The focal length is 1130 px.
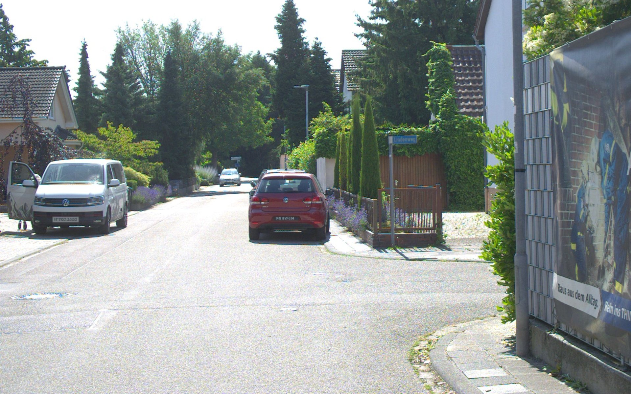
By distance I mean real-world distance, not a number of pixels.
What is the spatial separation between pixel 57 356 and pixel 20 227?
71.7ft

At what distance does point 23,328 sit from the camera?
37.0 ft

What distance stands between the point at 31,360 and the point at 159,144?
4785 cm

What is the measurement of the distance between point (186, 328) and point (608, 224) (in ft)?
16.9

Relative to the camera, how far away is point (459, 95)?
3674 centimetres

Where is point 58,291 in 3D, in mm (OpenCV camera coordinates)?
(-3454, 1330, 15242)

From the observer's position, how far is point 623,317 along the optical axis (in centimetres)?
688

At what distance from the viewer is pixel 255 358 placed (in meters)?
9.20

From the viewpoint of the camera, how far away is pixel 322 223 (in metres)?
24.3

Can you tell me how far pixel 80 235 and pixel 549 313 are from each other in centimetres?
2069

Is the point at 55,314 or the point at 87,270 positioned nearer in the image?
the point at 55,314

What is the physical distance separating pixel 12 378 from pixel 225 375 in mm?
1637

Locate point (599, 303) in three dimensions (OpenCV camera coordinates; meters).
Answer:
(1.89, 0.73, 7.43)

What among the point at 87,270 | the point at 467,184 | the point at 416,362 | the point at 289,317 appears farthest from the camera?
the point at 467,184

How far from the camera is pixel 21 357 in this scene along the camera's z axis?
954 cm

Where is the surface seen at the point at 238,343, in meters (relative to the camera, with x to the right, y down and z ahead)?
(-0.66, 1.33, 10.00)

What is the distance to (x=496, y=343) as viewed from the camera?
979 cm

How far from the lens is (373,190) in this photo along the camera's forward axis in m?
24.6

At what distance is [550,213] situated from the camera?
8588mm

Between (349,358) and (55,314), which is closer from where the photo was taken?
(349,358)

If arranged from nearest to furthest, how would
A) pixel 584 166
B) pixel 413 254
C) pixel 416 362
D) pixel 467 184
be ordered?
pixel 584 166 < pixel 416 362 < pixel 413 254 < pixel 467 184

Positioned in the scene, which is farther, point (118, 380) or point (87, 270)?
point (87, 270)

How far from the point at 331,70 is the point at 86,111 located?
70.3ft
